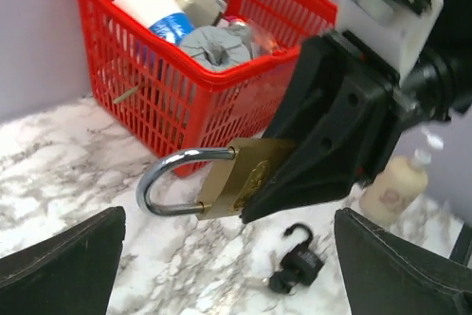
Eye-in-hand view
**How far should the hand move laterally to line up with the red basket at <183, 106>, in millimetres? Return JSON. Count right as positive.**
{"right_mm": -79}

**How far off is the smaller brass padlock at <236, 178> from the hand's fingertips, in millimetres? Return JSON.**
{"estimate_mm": 80}

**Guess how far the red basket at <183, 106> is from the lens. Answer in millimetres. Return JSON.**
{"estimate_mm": 521}

